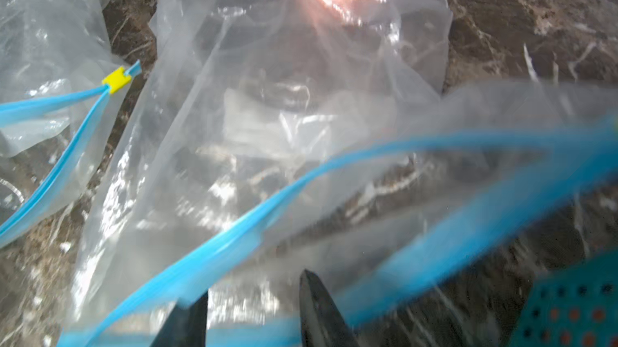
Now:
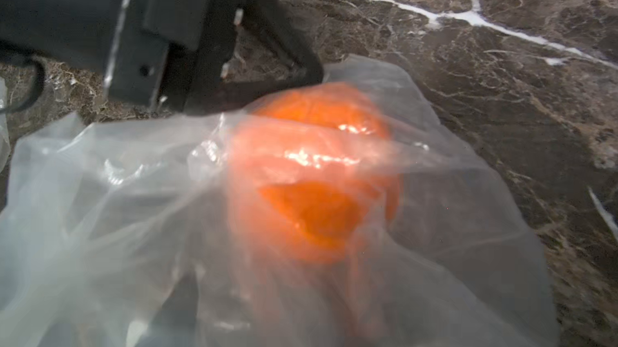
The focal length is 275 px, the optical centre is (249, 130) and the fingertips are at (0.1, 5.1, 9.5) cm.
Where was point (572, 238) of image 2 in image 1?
[503, 69]
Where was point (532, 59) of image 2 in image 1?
out of view
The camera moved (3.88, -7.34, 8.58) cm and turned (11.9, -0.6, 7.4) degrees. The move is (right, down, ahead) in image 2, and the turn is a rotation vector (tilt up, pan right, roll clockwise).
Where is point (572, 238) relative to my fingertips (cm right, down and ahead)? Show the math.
In image 1: (503, 69)
Lens distortion: small, but non-square pixels can throw off triangulation
Depth ≈ 13.0 cm
Right of the camera ≈ 15.4 cm
Down from the camera ≈ 4.7 cm
From the fingertips = (right, down, depth) − fingertips = (15.4, 4.7, 13.0) − (0.1, 5.1, 9.5) = (15.3, -0.4, 3.5) cm
Between the fingers? no
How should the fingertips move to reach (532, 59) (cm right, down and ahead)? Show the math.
In image 1: out of view, so can't triangulate
Depth ≈ 18.3 cm
Right of the camera ≈ 18.9 cm
Down from the camera ≈ -4.5 cm
From the fingertips = (right, down, depth) − fingertips = (18.9, -4.5, 18.3) − (0.1, 5.1, 9.5) = (18.8, -9.6, 8.8) cm
Between the fingers? no
